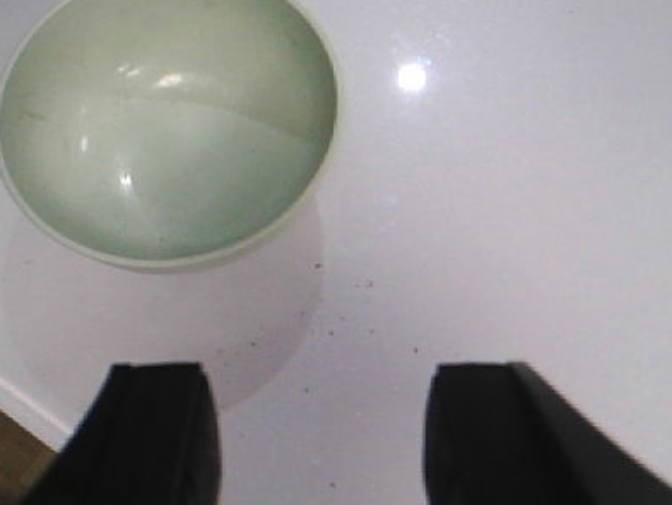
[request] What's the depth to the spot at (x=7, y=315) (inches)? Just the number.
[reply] 13.6
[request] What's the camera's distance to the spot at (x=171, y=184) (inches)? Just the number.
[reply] 14.1
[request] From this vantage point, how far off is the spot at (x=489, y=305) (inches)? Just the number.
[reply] 13.9
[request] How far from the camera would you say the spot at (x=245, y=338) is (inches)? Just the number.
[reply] 13.6
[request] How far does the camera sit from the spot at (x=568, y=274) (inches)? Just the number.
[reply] 14.1
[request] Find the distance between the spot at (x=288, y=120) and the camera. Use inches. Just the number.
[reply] 13.9
